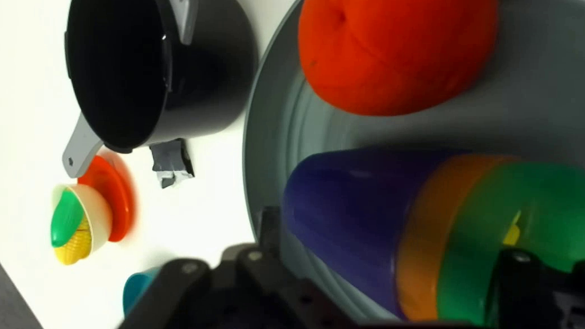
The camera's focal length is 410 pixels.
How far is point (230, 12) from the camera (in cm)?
26.5
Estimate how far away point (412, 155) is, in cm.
17.7
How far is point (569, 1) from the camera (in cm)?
16.7
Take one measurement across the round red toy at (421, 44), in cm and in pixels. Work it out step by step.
True span ~ 7.7 cm
Edges: (298, 44), (494, 44)
Apparent span = 494 - 298 = 196 px
